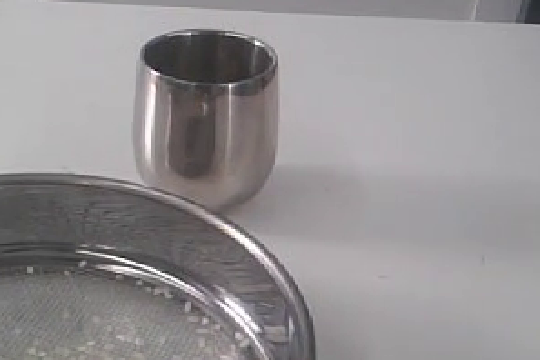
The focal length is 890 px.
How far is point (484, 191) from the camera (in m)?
0.491
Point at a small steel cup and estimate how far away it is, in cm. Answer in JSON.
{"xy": [193, 84], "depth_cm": 41.0}
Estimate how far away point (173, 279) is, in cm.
40.5
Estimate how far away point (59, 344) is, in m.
0.374
